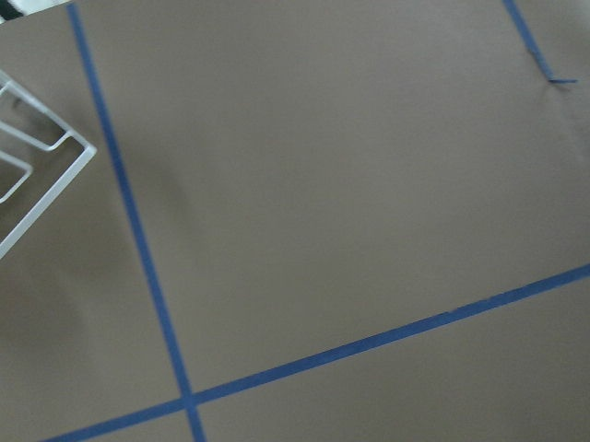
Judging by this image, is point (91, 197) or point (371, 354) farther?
point (91, 197)

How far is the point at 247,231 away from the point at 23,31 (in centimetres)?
29.3

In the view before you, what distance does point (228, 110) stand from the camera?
0.39 meters

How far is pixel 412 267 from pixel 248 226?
0.471 feet

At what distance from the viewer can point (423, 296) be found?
35.7cm

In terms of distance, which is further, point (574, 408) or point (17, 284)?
point (17, 284)

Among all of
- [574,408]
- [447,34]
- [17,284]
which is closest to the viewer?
[574,408]

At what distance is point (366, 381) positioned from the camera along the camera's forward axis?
34.7cm

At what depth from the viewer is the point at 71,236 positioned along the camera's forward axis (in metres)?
0.37

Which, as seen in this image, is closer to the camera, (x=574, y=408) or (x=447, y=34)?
(x=574, y=408)

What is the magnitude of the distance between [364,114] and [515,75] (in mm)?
142

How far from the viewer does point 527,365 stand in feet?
1.13

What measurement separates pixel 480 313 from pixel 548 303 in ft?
0.19

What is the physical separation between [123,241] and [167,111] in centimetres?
12.3

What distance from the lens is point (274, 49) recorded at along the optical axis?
1.302 feet

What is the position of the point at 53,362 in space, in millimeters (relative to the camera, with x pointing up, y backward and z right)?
(-116, -355, -201)

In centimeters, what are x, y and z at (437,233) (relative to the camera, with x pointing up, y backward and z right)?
(-0.8, -36.5, 12.1)

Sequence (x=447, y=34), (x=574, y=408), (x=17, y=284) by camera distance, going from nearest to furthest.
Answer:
(x=574, y=408) → (x=17, y=284) → (x=447, y=34)

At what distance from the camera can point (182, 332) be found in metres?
0.36

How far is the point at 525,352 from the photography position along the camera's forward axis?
347 mm

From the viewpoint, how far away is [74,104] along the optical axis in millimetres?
392

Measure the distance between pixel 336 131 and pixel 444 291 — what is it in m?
0.17

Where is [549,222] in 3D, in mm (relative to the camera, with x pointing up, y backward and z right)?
(1, -364, 216)
